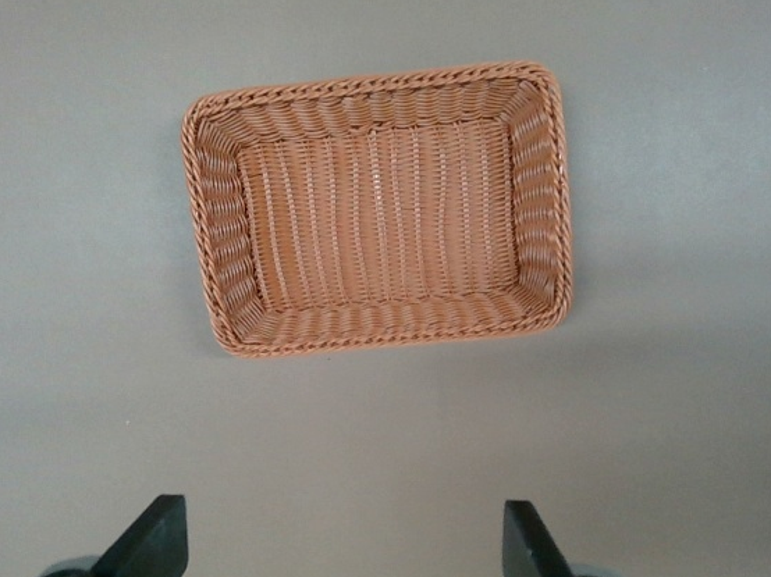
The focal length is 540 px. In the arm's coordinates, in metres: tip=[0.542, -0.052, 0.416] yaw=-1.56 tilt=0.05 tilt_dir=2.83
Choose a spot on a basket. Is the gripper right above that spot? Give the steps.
Basket: pixel (376, 85)
Where the gripper would land: (376, 339)
Offset right in the image: about 0.004 m
Offset up in the image: about 0.231 m
Image right, in the arm's axes = (cos(yaw), sin(yaw)) = (cos(-1.56), sin(-1.56)) = (0.011, -1.000)
Image up, in the arm's axes = (-sin(yaw), cos(yaw)) = (1.000, 0.011)
Move = offset right * image right + offset up * image up = 0.004 * (0.011, -1.000) + 0.231 * (1.000, 0.011) = (0.231, -0.001) m
Target = tip + move = (0.542, -0.052) + (0.231, -0.001) = (0.773, -0.053) m
Distance to move = sqrt(0.231^2 + (-0.001)^2) = 0.231 m
Lined up (within 0.02 m)? 0.231 >= 0.02, so no
